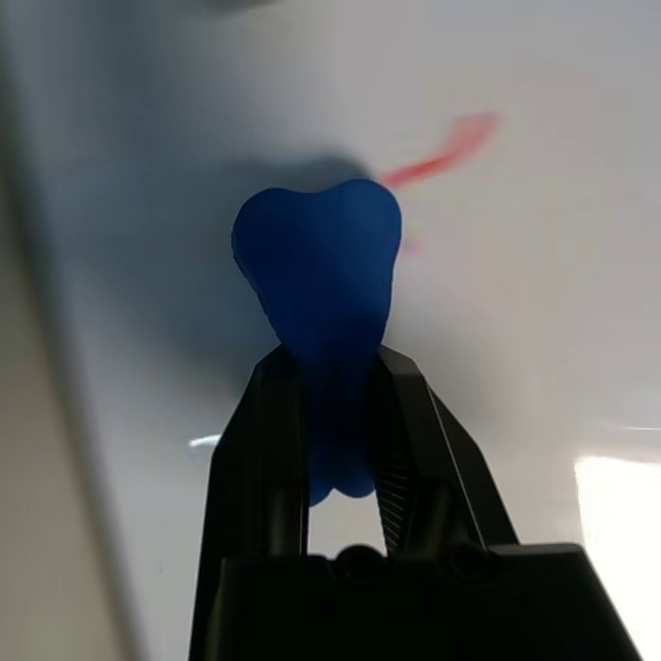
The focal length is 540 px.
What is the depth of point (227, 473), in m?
0.089
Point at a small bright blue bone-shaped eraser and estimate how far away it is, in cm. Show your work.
Position in the image: (316, 254)
Edge pixels: (312, 192), (345, 493)
Size in pixels = √((345 − 312)² + (493 − 192)²) = 303 px
Real size ≈ 7.4 cm
Distance from the camera = focal length × real size ÷ size in pixels = 540 × 7.4 ÷ 303 = 13.2 cm
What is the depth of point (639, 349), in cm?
14.8
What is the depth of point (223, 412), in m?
0.164
